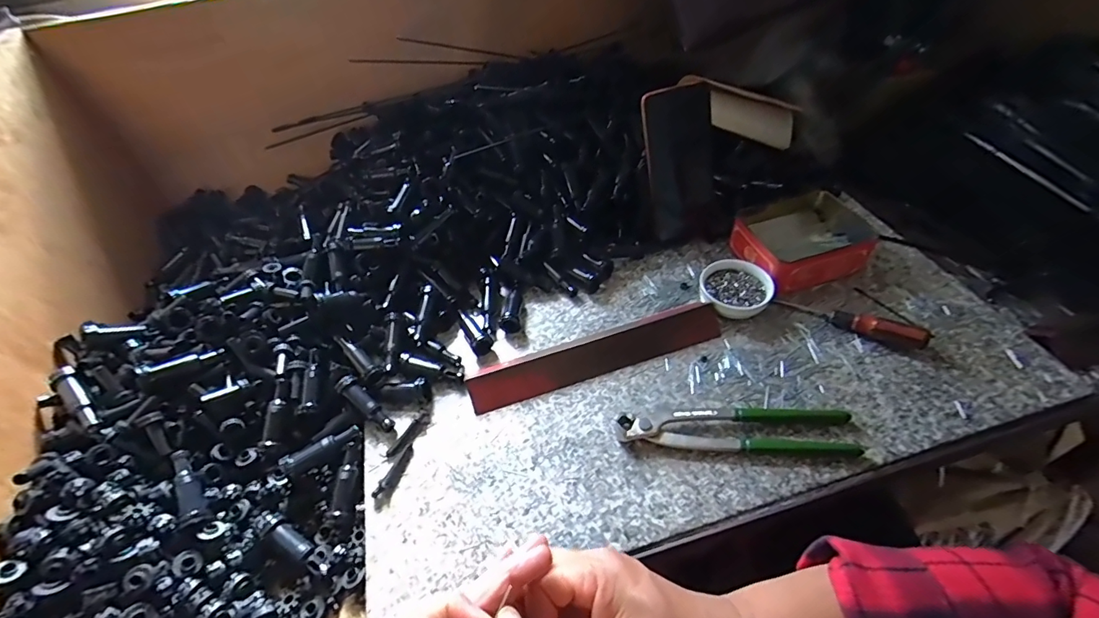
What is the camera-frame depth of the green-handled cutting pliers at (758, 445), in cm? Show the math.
Edge pixels: (619, 440), (858, 445)
Physical size across the line of sight ≈ 20.7 cm
Size in the image = √((858 - 619)² + (445 - 440)²) = 239 px
Focal length ≈ 460 px
Depth = focal length · physical size / size in the image = 460 · 20.7 / 239 = 39.8 cm
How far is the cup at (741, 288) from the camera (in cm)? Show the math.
Edge pixels: (698, 288), (775, 288)
Physical size across the line of sight ≈ 8.3 cm
Size in the image = 775 - 698 = 77 px
Depth = focal length · physical size / size in the image = 460 · 8.3 / 77 = 49.6 cm
